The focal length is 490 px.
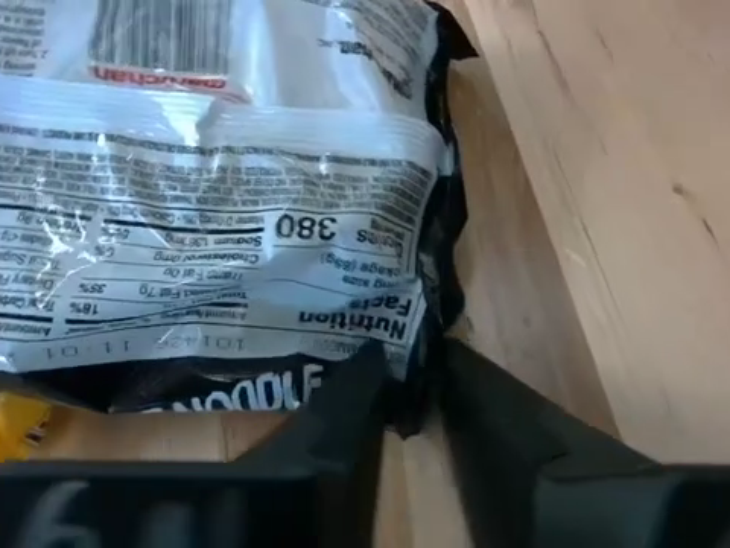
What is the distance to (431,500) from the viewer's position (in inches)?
3.83

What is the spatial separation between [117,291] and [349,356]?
45mm

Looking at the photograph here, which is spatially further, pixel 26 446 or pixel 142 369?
pixel 26 446

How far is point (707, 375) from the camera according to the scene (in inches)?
3.63

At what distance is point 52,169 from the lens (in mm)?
99

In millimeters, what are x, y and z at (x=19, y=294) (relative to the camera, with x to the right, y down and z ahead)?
(-65, 4, 93)

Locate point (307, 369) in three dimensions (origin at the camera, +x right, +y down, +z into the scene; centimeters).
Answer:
(-1.1, 1.8, 9.5)

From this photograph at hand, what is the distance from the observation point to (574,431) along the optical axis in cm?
6.6

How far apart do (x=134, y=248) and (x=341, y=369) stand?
4.5cm

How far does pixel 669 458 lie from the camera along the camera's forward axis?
0.09m

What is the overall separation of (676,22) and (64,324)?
16.0cm

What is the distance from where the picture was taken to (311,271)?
9.3 centimetres

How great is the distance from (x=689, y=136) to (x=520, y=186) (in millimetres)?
40

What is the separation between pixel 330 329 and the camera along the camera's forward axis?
95mm

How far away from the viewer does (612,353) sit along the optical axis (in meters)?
0.10

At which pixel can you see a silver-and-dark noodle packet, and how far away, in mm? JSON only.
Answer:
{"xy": [189, 200], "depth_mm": 94}

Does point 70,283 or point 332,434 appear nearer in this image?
point 332,434

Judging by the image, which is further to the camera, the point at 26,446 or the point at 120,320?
the point at 26,446
